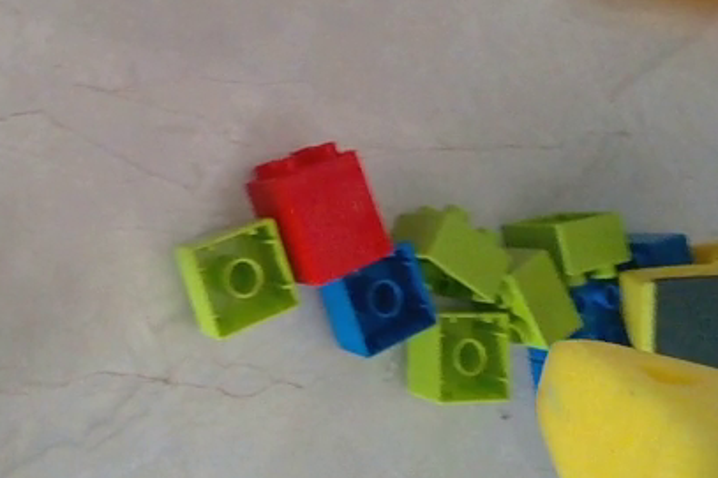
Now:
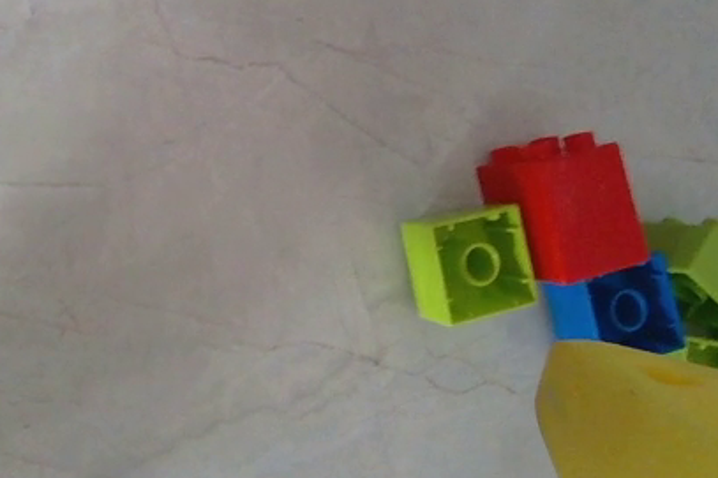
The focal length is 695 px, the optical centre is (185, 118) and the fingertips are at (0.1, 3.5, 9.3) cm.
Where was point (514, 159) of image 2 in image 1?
[268, 175]
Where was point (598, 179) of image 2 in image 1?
[341, 184]
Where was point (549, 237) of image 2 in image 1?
[303, 243]
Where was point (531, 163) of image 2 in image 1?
[281, 177]
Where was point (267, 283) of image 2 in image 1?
[49, 323]
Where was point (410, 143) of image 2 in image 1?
[179, 170]
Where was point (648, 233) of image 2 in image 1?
[396, 226]
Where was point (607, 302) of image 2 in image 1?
[365, 294]
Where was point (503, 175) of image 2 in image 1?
[261, 191]
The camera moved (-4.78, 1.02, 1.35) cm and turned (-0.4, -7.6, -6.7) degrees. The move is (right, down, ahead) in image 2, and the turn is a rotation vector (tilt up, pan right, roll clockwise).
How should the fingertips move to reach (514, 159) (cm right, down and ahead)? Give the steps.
In image 1: (268, 175)
Lens distortion: small
Corrected for the turn = (268, 175) rotated by (0.4, 7.6, 6.7) degrees = (356, 186)
Shift in x = 356 - 514 = -158 px
Pixels from centre = 356 - 185 = 171 px
Depth = (focal length * move right - pixels from centre * move ahead) / shift = (695 * (-4.78) - 171 * 1.35) / (-158) = (-3322.1 - 230.85) / (-158) = -3552.95 / (-158) = 22.5 cm
Right of the camera = (x - centre x) * depth / focal length = (514 - 185) * 22.5 / 695 = 10.7 cm
Down from the camera = (y - centre y) * depth / focal length = (159 - 118) * 22.5 / 695 = 1.3 cm
From the fingertips = (right, down, depth) - fingertips = (10.7, 1.3, 22.5) - (0.1, 3.5, 9.3) = (10.6, -2.2, 13.2) cm
Between the fingers? no
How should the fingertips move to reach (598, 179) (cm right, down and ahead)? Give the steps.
In image 1: (341, 184)
Lens distortion: small
Corrected for the turn = (341, 184) rotated by (0.4, 7.6, 6.7) degrees = (432, 206)
Shift in x = 432 - 598 = -166 px
Pixels from centre = 432 - 185 = 247 px
Depth = (focal length * move right - pixels from centre * move ahead) / shift = (695 * (-4.78) - 247 * 1.35) / (-166) = (-3322.1 - 333.45) / (-166) = -3655.55 / (-166) = 22.0 cm
Right of the camera = (x - centre x) * depth / focal length = (598 - 185) * 22.0 / 695 = 13.1 cm
Down from the camera = (y - centre y) * depth / focal length = (179 - 118) * 22.0 / 695 = 1.9 cm
From the fingertips = (right, down, depth) - fingertips = (13.1, 1.9, 22.0) - (0.1, 3.5, 9.3) = (13.0, -1.6, 12.7) cm
Between the fingers? no
